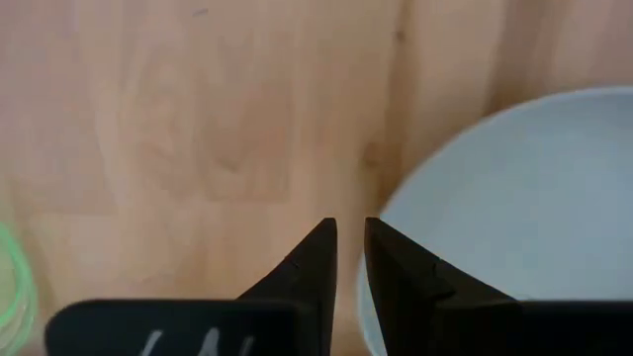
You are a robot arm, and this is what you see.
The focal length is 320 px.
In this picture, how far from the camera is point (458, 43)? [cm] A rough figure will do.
15 cm
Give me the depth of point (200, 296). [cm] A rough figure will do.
20 cm
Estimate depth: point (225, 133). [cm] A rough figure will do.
16 cm
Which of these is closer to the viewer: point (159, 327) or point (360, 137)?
Point (159, 327)
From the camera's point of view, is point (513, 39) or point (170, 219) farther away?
Point (170, 219)
